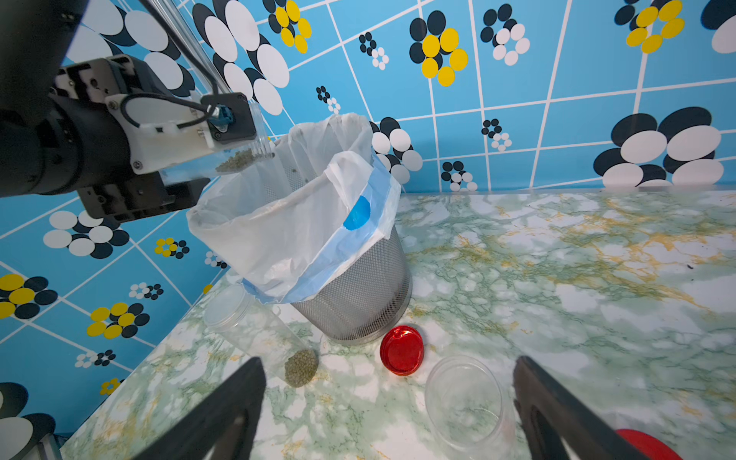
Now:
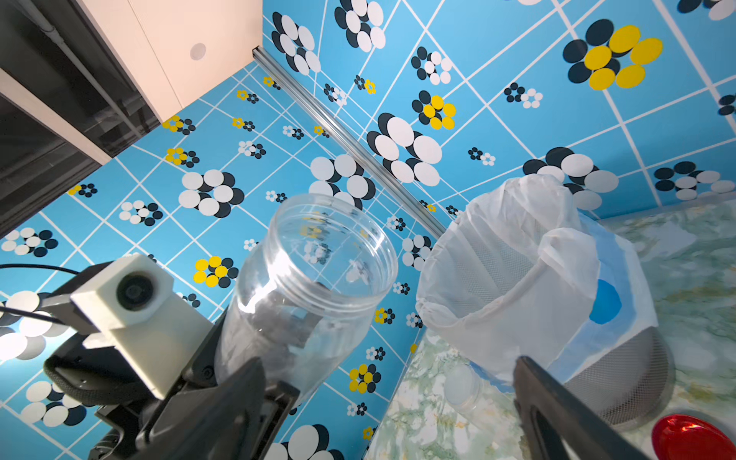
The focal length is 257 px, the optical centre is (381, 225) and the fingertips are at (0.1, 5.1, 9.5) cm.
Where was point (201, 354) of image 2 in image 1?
out of view
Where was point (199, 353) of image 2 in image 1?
out of view
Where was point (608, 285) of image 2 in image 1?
[366, 201]
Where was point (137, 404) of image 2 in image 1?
out of view
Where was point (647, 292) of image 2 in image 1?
[393, 215]
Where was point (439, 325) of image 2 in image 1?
[206, 229]
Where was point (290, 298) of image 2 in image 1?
out of view
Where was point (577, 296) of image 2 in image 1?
[341, 206]
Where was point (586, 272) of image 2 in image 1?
[355, 188]
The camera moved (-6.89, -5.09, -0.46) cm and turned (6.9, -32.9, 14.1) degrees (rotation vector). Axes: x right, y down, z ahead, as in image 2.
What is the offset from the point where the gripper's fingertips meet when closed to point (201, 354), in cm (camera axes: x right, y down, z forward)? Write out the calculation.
Same point in image 1: out of view, so can't triangulate
Depth ≈ 16.3 cm
Right of the camera ≈ -11.5 cm
Down from the camera ≈ 7.7 cm
Offset = (right, down, depth) - fingertips = (-11.5, 7.7, 16.3) - (0.1, 5.1, 9.5) = (-11.6, 2.6, 6.8) cm
Between the fingers? no
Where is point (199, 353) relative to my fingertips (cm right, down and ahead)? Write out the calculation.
Same point in image 1: out of view, so can't triangulate
Depth ≈ 16.5 cm
Right of the camera ≈ -11.8 cm
Down from the camera ≈ 7.7 cm
Offset = (right, down, depth) - fingertips = (-11.8, 7.7, 16.5) - (0.1, 5.1, 9.5) = (-11.9, 2.6, 7.0) cm
Between the fingers? no
